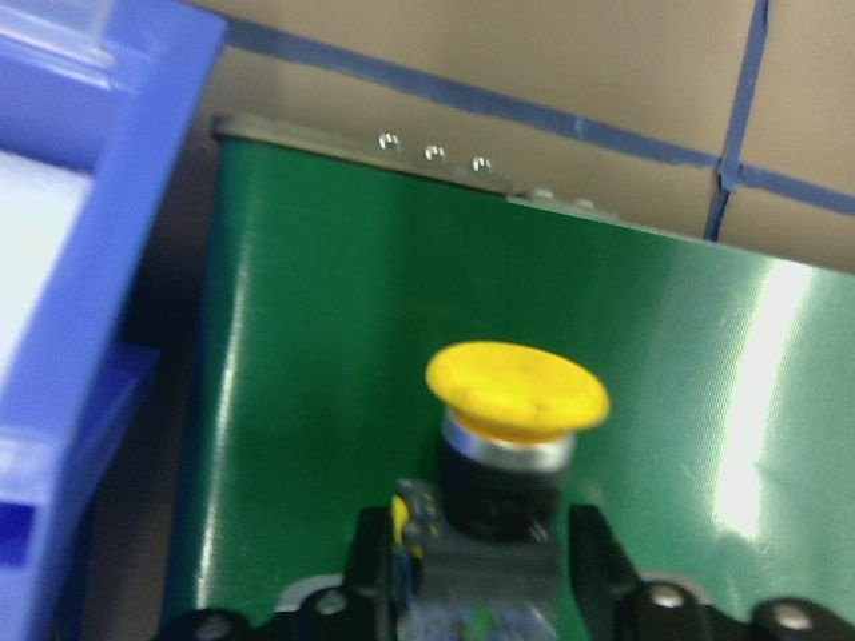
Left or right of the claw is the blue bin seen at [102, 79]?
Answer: Left.
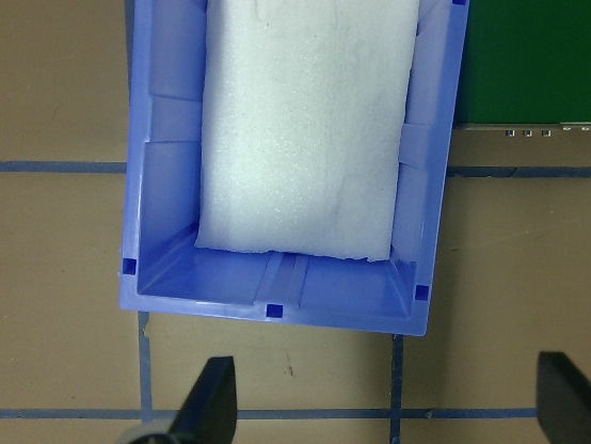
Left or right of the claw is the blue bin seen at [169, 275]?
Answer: Left.
